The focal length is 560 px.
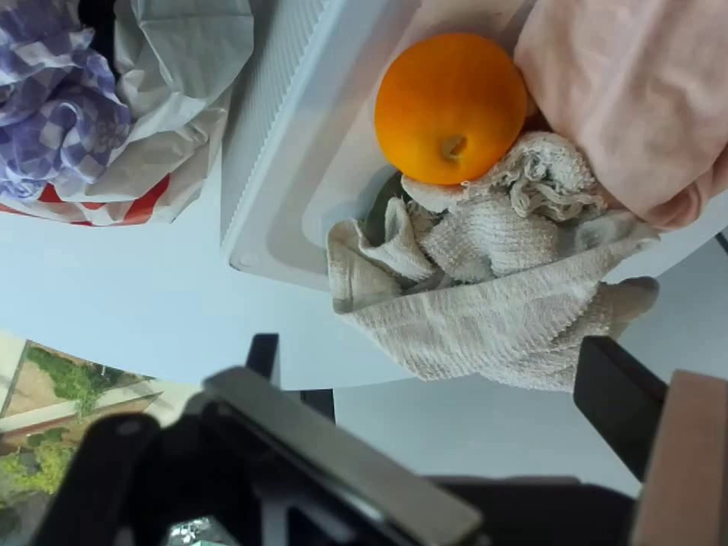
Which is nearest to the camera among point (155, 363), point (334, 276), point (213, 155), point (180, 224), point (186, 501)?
point (186, 501)

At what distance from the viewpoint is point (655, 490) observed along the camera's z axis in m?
0.085

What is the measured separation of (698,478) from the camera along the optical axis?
9.1 cm

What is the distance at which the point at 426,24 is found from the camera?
11.16 inches

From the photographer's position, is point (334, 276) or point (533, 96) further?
point (334, 276)

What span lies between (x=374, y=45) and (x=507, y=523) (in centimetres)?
25.4

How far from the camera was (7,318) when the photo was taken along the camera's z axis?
663 millimetres

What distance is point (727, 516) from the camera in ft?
0.272

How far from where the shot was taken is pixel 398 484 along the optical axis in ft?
0.275

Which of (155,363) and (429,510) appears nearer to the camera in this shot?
(429,510)

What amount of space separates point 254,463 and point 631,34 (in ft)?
0.845

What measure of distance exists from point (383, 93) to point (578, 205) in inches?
5.04

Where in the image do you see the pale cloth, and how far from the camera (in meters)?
[490, 318], 0.341 meters

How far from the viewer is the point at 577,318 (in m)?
0.338

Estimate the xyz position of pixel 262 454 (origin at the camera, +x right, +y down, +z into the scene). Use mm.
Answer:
(-17, 31, 94)

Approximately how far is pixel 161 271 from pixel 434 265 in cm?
39.1

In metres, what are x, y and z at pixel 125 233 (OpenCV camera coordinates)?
(-0.253, -0.042, 0.574)

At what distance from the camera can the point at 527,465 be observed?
1083 mm
